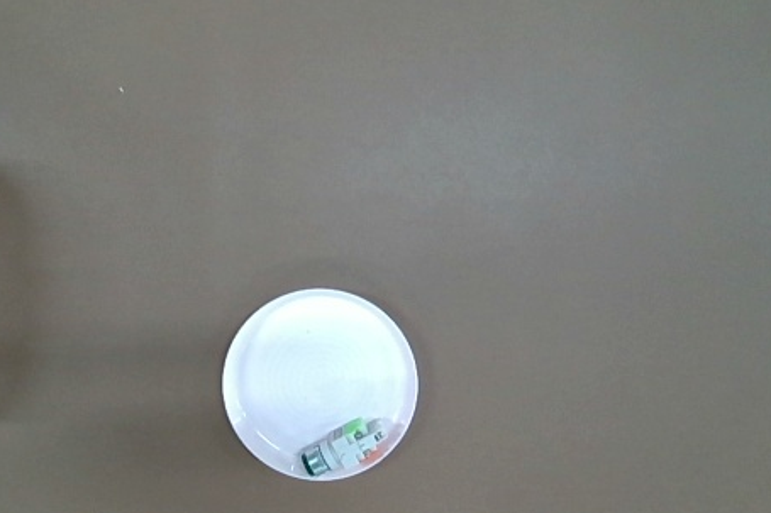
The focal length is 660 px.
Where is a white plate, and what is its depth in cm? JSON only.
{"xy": [302, 363], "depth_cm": 63.1}
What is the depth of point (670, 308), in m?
0.62
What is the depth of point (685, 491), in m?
0.64
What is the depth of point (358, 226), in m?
0.62
